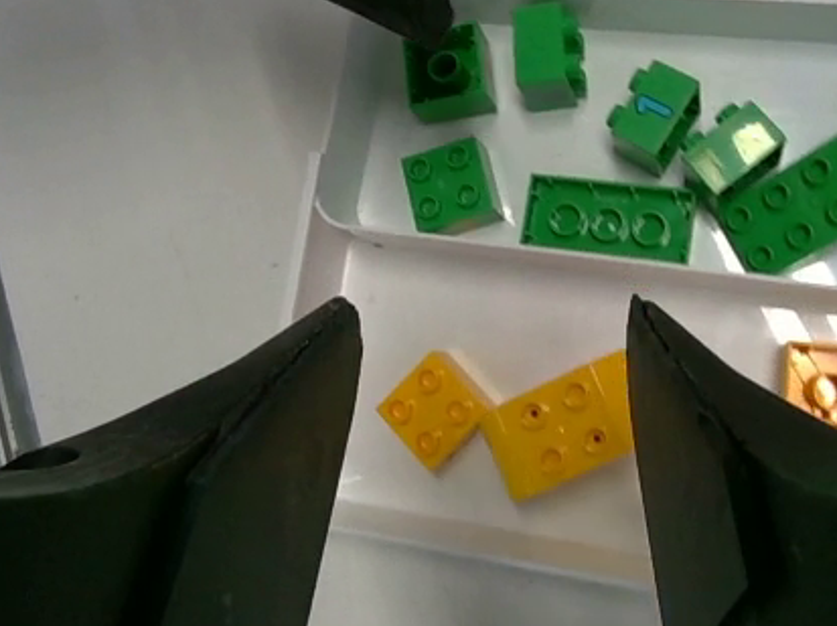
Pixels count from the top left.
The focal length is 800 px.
Operator: is the green brick at pixel [572, 213] less than 10mm across
Options: No | Yes
Robot: No
Operator: Quick check: is the small green lego at pixel [454, 199] less than 80mm wide?
Options: No | Yes
Robot: Yes
Operator: Camera directions only: what left/right, up/down and forward/back move takes the small green lego at pixel [454, 199] to the green brick at pixel [572, 213]?
Options: right by 45mm; down by 5mm; forward by 5mm | left by 45mm; down by 5mm; forward by 5mm
Robot: right by 45mm; down by 5mm; forward by 5mm
